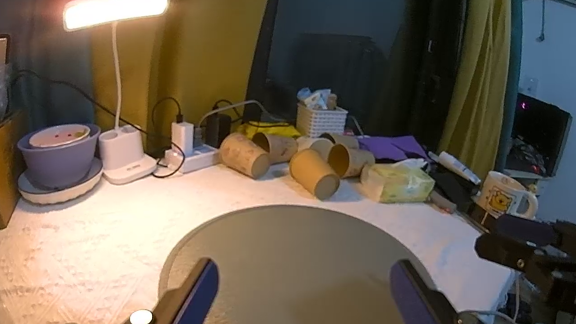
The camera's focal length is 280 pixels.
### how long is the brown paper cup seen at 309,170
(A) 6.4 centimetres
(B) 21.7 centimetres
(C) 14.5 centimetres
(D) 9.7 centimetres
D

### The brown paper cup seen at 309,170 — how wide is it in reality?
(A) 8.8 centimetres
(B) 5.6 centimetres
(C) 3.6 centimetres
B

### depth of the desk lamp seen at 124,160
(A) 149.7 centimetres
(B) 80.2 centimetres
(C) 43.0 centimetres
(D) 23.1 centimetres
C

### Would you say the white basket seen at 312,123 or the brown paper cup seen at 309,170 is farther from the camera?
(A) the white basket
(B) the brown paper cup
A

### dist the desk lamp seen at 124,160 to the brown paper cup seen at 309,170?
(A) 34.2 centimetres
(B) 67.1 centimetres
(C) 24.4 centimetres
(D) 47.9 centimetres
A

